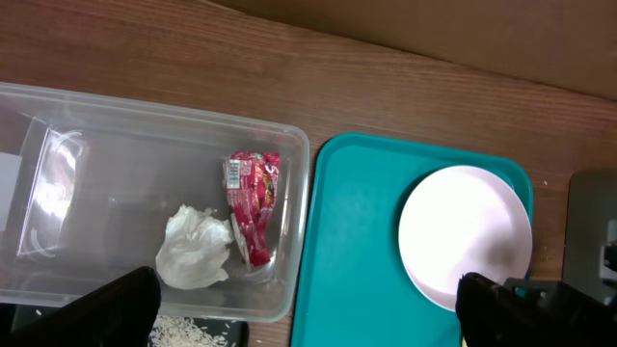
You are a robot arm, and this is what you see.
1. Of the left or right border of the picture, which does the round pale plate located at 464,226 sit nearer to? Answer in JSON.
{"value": "right"}
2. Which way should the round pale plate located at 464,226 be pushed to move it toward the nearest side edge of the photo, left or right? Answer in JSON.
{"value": "right"}
